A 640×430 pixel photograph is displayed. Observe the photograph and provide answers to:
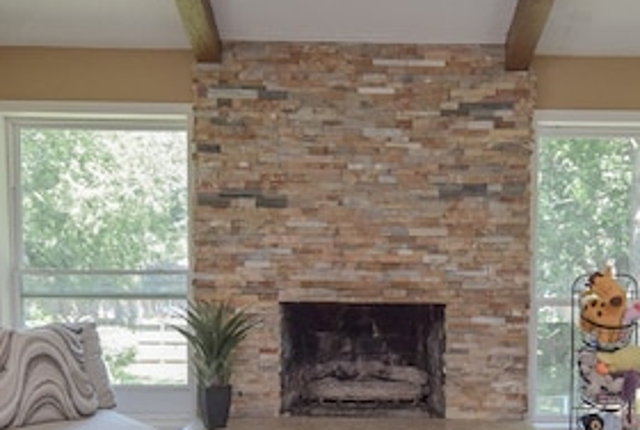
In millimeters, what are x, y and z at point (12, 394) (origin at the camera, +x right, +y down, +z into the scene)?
(-1380, 826, 2975)

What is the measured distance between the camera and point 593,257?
4.06 meters

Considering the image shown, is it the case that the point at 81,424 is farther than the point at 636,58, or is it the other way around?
the point at 636,58

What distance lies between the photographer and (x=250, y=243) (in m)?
4.03

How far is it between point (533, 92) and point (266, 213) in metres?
1.80

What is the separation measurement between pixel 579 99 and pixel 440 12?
1.04 m

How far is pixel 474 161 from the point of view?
3969mm

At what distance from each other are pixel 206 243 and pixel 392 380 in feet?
4.93

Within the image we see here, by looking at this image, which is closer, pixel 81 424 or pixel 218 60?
pixel 81 424

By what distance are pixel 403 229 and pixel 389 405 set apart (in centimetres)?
117

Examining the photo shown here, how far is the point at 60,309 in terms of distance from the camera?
4.29 meters

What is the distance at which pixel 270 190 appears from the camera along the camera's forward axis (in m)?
4.05

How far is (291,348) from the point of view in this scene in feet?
13.7

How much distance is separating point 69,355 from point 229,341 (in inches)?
34.5

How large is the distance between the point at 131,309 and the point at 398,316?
175cm

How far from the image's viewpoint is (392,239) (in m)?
3.97

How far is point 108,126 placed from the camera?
4.34 metres

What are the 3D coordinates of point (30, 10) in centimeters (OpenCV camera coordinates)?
(-161, -113, 398)

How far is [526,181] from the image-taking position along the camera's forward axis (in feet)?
12.9

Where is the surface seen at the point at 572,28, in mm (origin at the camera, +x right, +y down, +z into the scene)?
(1507, -1083, 3863)

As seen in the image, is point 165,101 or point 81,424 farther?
point 165,101
